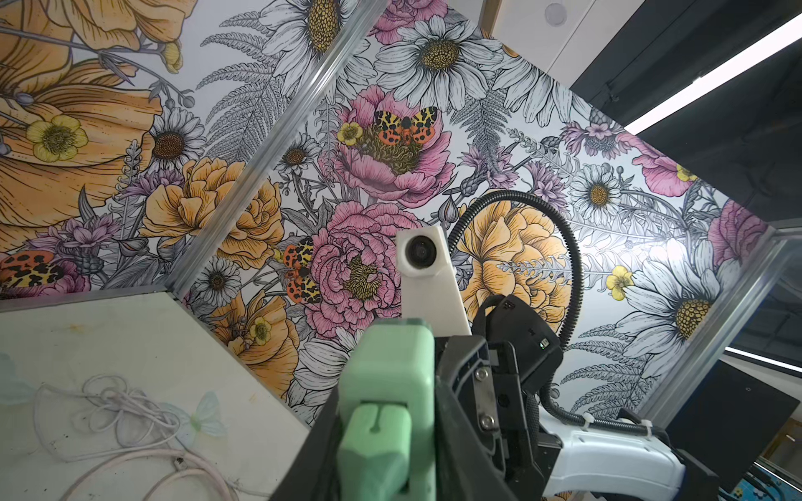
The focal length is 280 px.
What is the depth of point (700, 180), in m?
0.619
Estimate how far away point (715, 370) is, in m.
0.586
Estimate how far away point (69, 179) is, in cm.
41.4
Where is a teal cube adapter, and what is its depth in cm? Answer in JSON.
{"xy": [385, 453], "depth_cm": 6.4}
